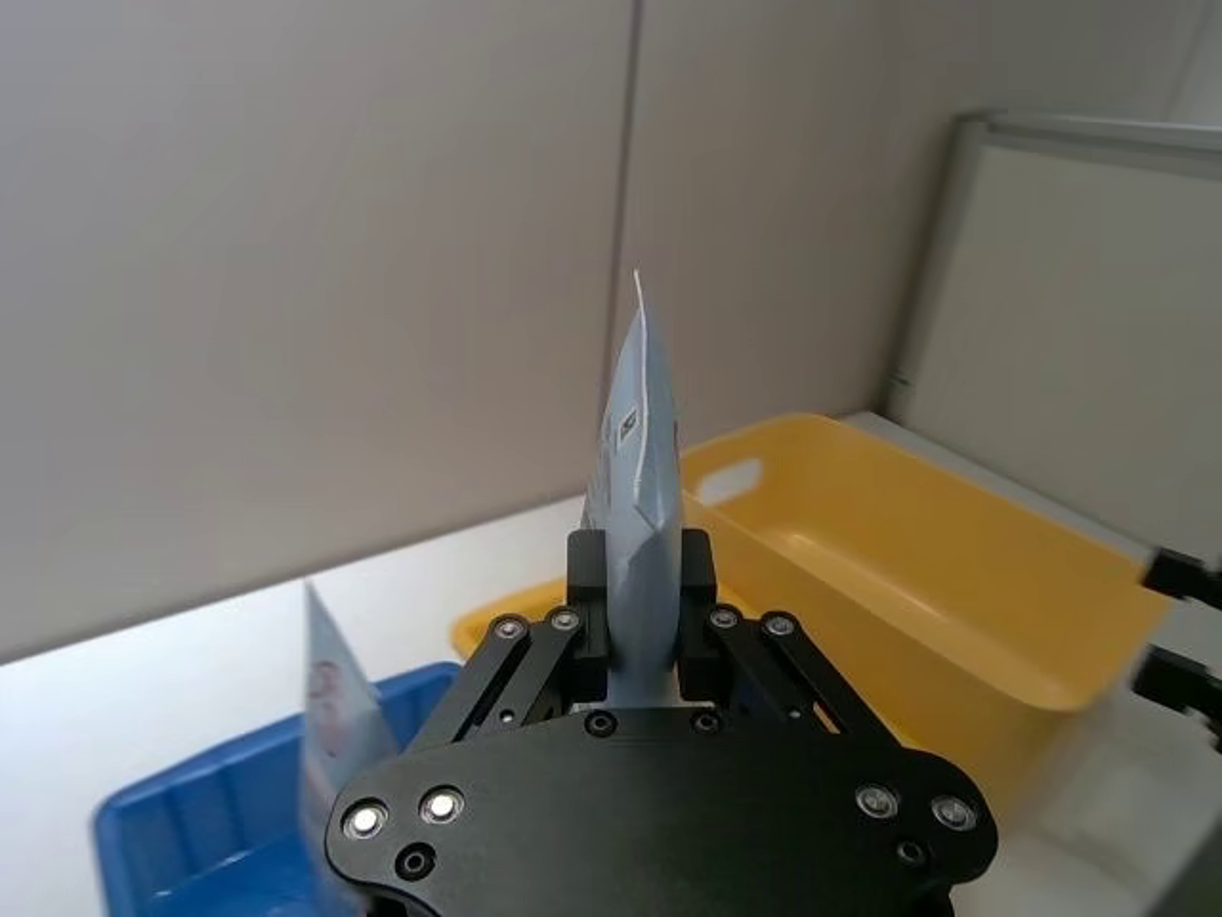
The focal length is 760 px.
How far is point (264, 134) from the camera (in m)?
0.393
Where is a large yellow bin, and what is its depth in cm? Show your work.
Pixel: (974, 616)
Edge pixels: (753, 426), (1086, 704)
Size in the image = sqrt((1086 - 753)**2 + (704 - 426)**2) = 434 px
Physical size ~ 28.8 cm
Distance from the camera = focal length * physical size / size in the image = 760 * 28.8 / 434 = 50.4 cm
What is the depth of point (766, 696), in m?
0.137
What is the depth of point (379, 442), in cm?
52.6
